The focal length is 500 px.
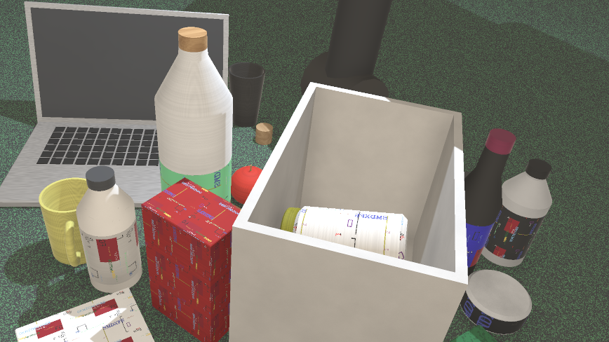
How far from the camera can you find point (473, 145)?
39.90 inches

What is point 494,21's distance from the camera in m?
1.681

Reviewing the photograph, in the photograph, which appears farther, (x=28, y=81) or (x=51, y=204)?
(x=28, y=81)

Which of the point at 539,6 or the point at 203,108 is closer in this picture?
the point at 203,108

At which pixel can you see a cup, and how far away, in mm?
[245,92], 924 mm

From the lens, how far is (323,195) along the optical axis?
2.492 feet

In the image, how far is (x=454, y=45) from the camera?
1460mm

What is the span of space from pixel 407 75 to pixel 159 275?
88.0 cm

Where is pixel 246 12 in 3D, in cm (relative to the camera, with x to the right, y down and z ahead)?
(-17.2, -47.3, 149.9)

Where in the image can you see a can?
(496, 302)

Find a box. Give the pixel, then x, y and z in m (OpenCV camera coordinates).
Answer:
[191,258], at (-0.116, 0.089, 0.514)

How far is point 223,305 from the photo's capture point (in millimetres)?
561

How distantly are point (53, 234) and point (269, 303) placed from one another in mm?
324

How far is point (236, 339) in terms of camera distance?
0.521 m

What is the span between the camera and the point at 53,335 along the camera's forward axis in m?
0.538

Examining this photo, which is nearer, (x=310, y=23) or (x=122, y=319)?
(x=122, y=319)

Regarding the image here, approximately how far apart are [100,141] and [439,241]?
24.06 inches

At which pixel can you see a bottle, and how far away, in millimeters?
(109, 233), 572 millimeters

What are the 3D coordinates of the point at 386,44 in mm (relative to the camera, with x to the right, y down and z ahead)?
(231, -354, 1409)

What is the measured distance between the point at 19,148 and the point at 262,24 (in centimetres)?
78.5

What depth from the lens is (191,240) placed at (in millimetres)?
498
